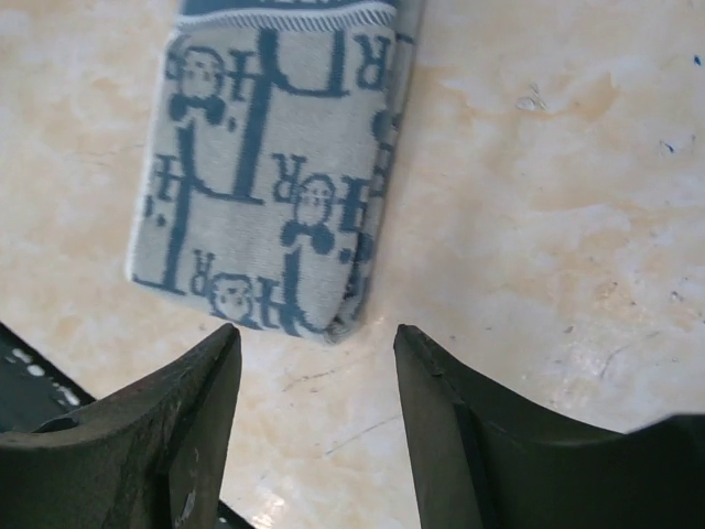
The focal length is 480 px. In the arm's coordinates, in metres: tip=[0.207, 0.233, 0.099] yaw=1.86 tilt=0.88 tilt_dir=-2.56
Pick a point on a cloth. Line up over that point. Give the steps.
Cloth: at (285, 71)
Spot straight below the gripper: (384, 302)
Error right in the image ≈ -0.044 m
Error up in the image ≈ 0.110 m
Image right, in the arm's axes = (cos(yaw), sin(yaw)) = (cos(1.86), sin(1.86)) = (-0.285, 0.958)
Image up, in the arm's axes = (-sin(yaw), cos(yaw)) = (-0.958, -0.285)
Move = error right · image right + error up · image up = -0.044 · (-0.285, 0.958) + 0.110 · (-0.958, -0.285) = (-0.093, -0.074) m
Target = tip + move = (0.207, 0.233) + (-0.093, -0.074) = (0.114, 0.159) m
Length of the move = √((-0.093)² + (-0.074)²) = 0.119 m
Already lined up (within 0.02 m)? 0.119 ≥ 0.02, so no
